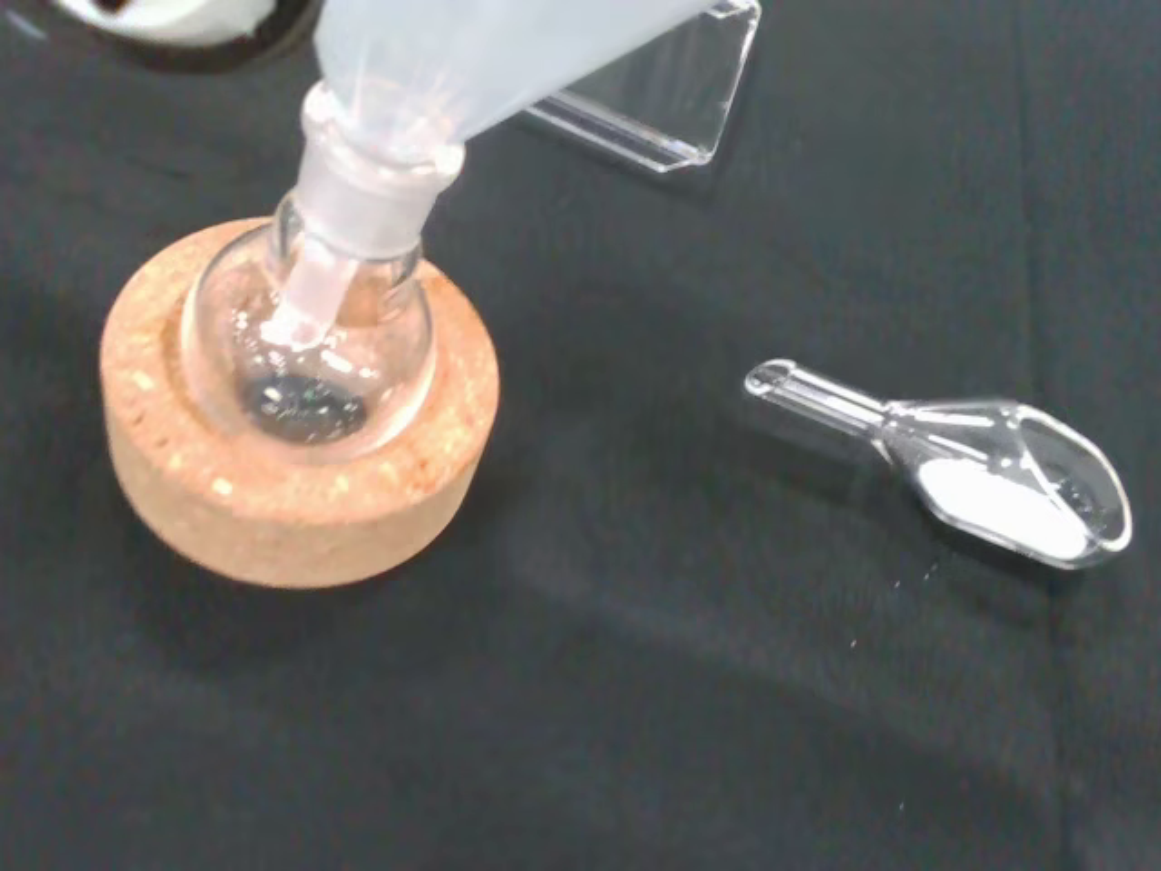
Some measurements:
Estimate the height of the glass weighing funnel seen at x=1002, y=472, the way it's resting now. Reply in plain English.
It's 2.7cm tall.
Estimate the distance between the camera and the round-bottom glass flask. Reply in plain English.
Approximately 21.6cm.
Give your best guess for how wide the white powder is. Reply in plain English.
It's about 1.4cm across.
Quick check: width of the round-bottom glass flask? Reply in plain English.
Maybe 4.8cm.
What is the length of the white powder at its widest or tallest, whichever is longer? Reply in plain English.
Roughly 4.7cm at its longest.
